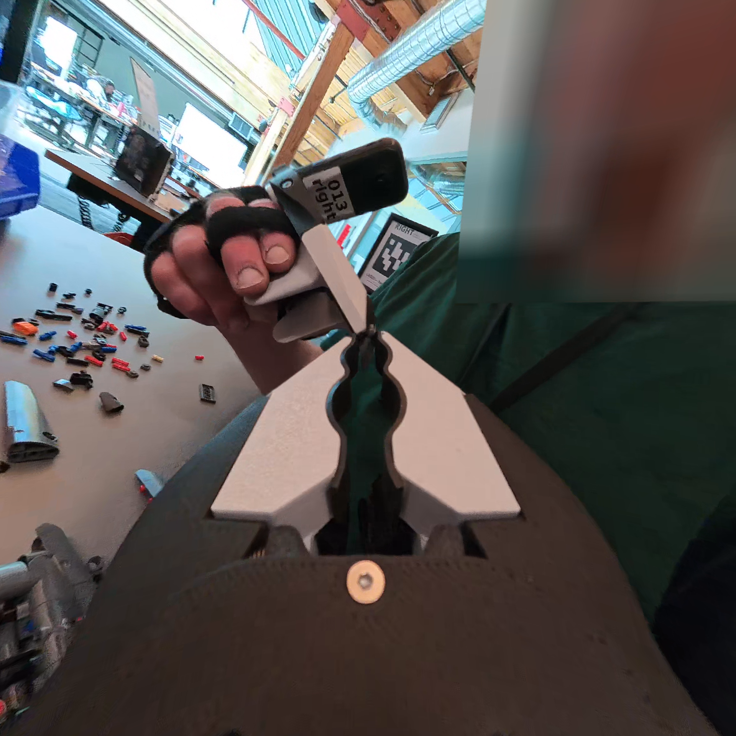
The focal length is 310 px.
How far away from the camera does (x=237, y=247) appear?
0.534ft

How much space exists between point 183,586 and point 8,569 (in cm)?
15.2

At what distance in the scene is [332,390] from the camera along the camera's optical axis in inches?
3.79

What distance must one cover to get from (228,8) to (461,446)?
691.0 cm

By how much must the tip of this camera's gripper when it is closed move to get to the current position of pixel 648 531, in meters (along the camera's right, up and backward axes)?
(0.160, -0.109, -0.024)

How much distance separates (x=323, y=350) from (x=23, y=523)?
0.27 m

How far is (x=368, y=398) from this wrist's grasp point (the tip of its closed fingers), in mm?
147

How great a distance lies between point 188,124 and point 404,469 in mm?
6277

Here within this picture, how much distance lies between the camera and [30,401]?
9.23 inches

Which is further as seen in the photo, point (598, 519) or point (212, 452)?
point (598, 519)

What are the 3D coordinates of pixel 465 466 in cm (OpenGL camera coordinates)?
(2.3, -2.3, -7.2)

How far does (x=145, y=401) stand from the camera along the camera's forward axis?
0.31 m

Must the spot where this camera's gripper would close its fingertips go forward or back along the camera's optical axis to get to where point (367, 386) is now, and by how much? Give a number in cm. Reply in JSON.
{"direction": "forward", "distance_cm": 15.0}

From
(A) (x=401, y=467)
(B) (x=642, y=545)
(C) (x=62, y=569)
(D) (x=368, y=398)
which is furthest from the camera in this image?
(D) (x=368, y=398)

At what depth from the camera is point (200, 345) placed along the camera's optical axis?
464mm

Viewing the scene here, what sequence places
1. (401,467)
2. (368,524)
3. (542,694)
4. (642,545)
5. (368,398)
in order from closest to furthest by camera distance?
(542,694)
(401,467)
(642,545)
(368,524)
(368,398)

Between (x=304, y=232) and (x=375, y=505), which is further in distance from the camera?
(x=375, y=505)

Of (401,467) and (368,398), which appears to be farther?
(368,398)

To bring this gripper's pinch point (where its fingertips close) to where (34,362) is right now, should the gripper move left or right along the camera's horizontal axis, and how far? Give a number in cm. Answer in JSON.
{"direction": "left", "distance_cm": 29.6}

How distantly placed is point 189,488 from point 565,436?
225mm

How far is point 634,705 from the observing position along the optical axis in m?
0.04

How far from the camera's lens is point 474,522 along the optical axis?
62 mm

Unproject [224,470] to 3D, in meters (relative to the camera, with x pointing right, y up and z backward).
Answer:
(-0.033, -0.024, -0.072)

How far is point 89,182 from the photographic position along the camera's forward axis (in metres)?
1.31

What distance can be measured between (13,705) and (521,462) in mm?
190

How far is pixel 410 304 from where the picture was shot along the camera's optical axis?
0.34m

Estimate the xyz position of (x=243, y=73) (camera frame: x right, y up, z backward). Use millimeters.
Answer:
(-1879, 4457, -4678)
